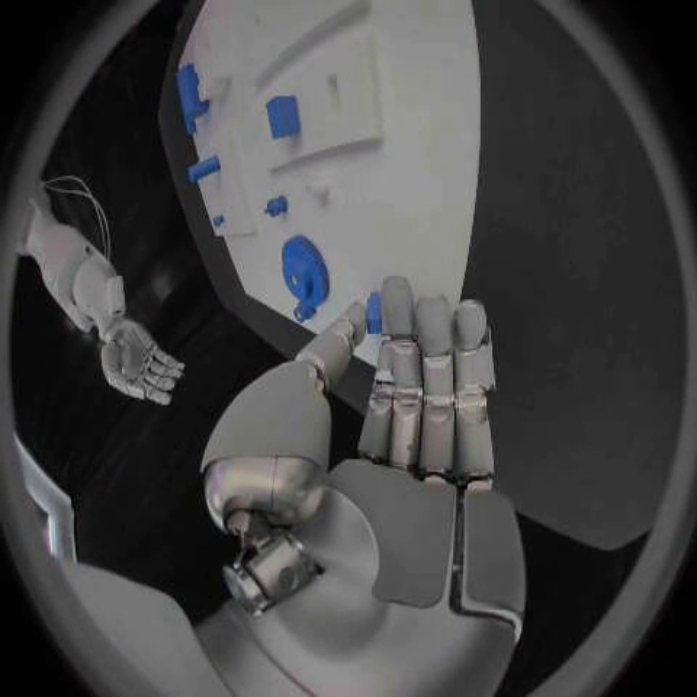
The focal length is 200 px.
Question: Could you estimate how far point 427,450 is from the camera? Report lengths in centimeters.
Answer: 8.3 cm

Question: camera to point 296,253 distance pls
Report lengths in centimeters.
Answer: 16.5 cm

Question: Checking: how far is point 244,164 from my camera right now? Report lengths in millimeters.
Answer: 154 mm

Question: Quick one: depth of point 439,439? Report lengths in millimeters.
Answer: 83 mm

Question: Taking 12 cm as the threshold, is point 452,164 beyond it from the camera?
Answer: no

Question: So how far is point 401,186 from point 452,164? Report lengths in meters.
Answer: 0.031 m

